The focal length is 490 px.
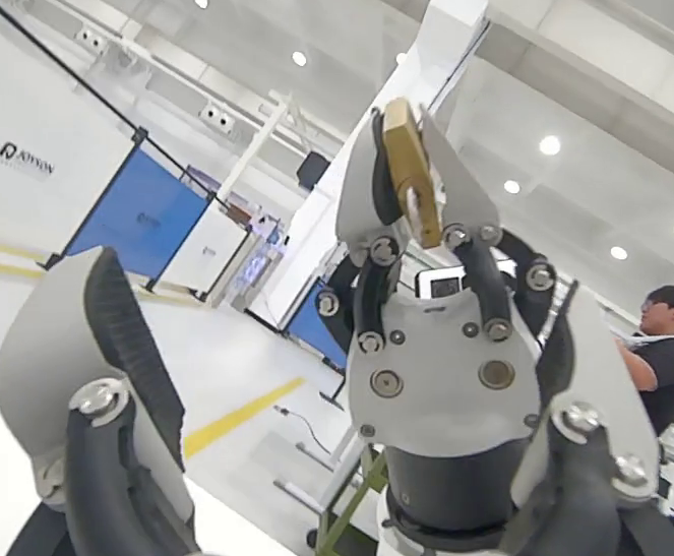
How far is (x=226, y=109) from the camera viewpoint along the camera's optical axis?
24.200 feet

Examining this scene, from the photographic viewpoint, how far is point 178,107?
748.5cm

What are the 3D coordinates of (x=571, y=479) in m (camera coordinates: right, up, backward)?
(0.042, -0.036, -0.083)

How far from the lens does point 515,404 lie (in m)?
0.184

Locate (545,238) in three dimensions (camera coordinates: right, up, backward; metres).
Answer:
(3.122, 0.596, -7.114)

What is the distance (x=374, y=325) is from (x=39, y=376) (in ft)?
0.405

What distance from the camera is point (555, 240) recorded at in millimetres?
7085

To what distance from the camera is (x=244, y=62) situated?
7563 millimetres

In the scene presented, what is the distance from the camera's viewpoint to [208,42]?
7.495m

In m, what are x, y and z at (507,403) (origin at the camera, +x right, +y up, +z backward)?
(0.066, -0.049, -0.185)

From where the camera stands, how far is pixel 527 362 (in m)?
0.181

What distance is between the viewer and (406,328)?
0.651 feet

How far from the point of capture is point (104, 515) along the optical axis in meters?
0.079
